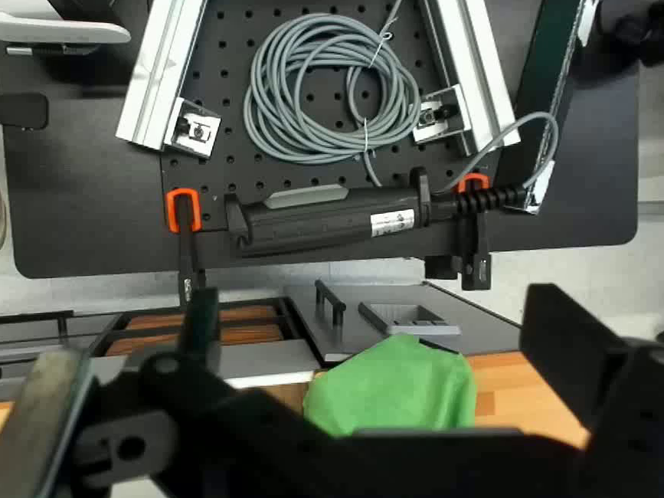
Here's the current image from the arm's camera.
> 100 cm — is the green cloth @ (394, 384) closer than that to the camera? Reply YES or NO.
YES
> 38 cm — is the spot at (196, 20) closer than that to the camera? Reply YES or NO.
NO
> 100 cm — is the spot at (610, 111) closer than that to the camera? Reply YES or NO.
YES
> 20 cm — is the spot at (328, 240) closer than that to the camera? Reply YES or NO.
NO
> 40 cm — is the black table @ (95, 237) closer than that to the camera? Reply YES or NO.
NO
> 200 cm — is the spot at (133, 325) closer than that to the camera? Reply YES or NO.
YES
